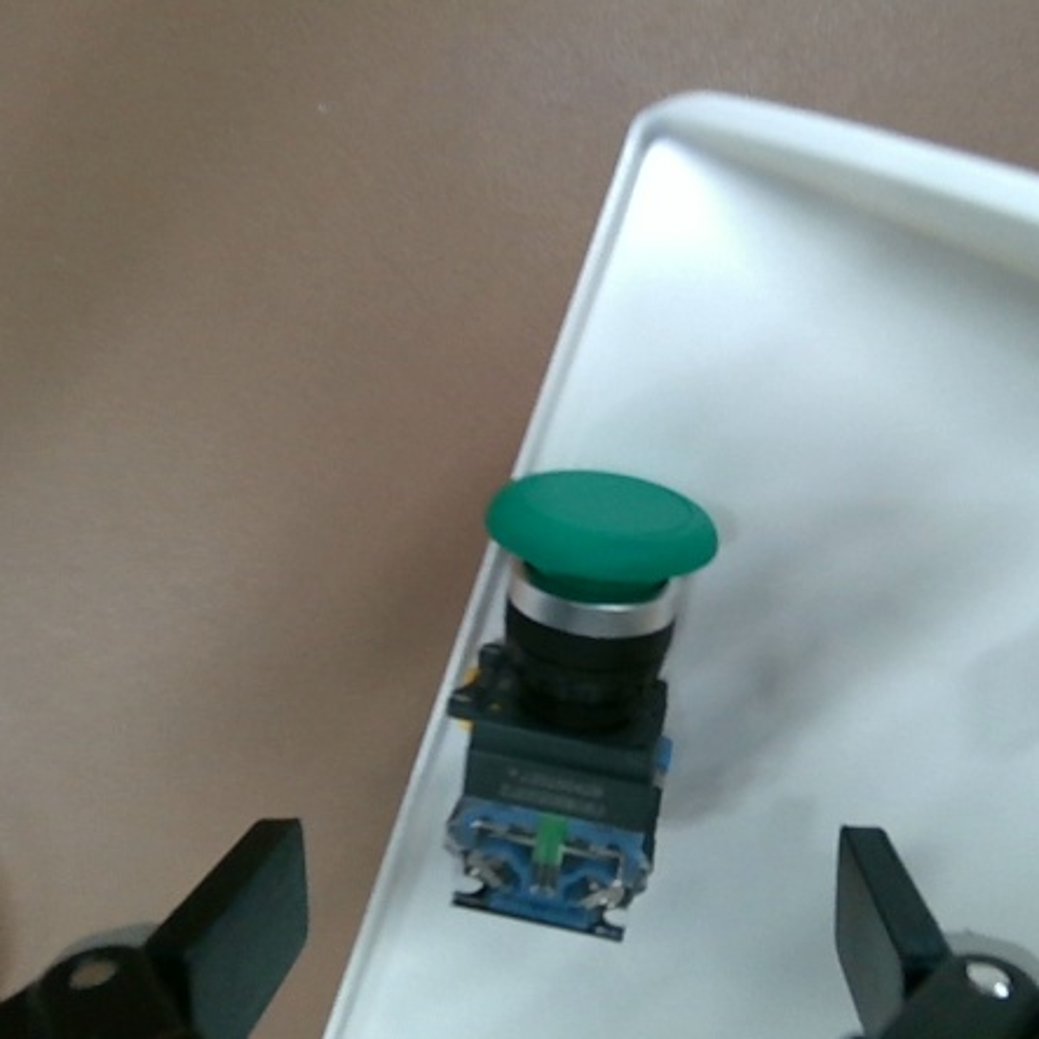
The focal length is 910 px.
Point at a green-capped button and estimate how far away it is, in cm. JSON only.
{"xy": [599, 538], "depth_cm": 14.2}
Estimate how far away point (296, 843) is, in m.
0.147
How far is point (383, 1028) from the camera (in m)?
0.239
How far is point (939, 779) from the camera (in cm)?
19.6
